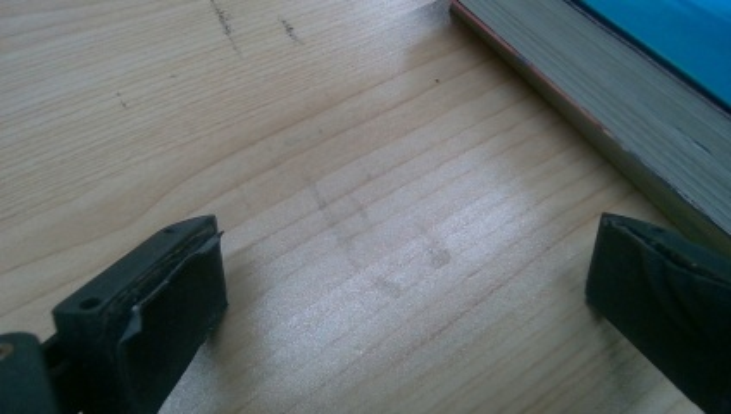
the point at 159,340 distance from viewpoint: 6 centimeters
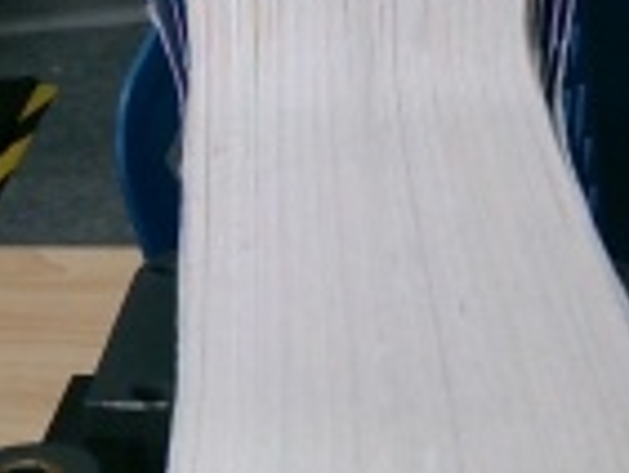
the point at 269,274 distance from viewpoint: 9 centimeters
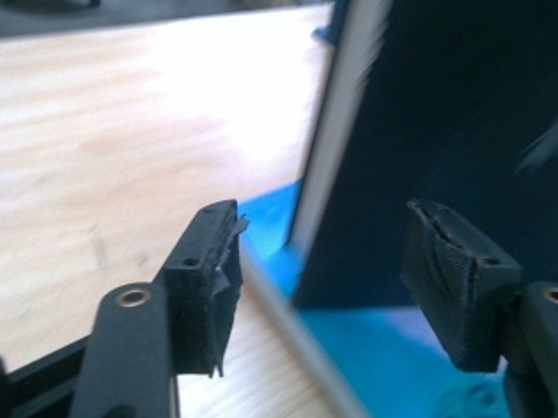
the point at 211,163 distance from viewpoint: 29 centimeters
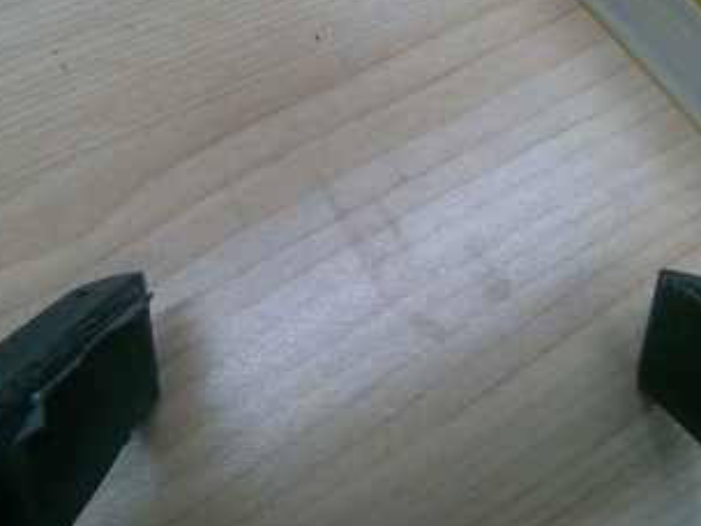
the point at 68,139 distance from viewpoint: 11 centimeters
